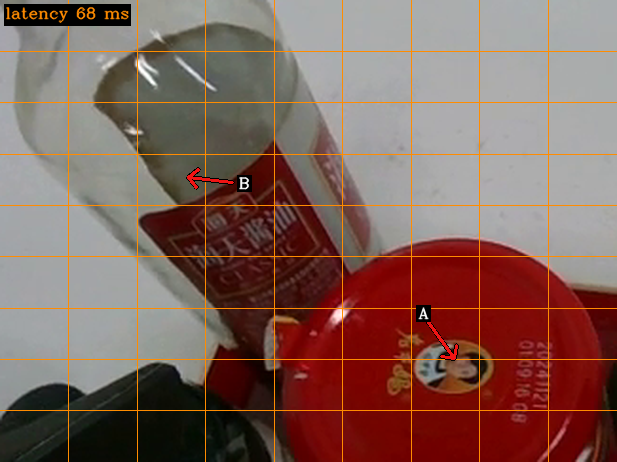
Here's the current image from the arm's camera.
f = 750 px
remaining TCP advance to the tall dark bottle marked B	0.042 meters.
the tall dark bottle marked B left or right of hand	Left.
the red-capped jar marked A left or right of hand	Right.
